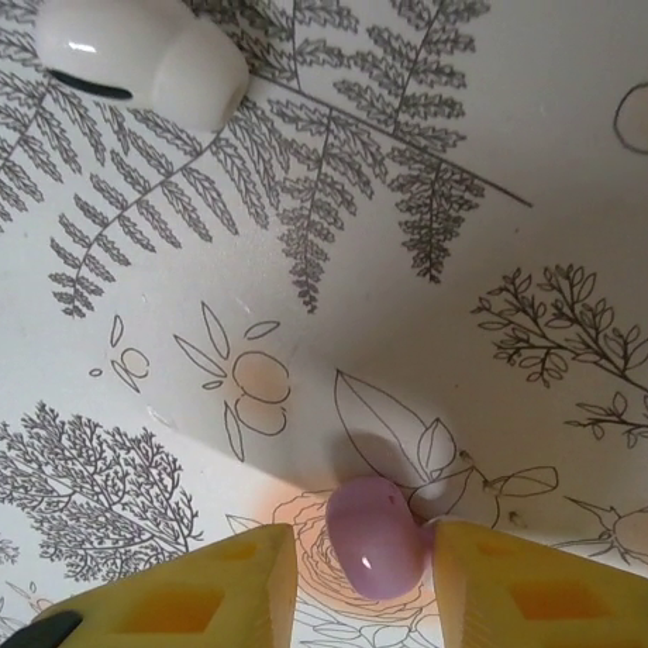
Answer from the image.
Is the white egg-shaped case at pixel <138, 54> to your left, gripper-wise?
Yes
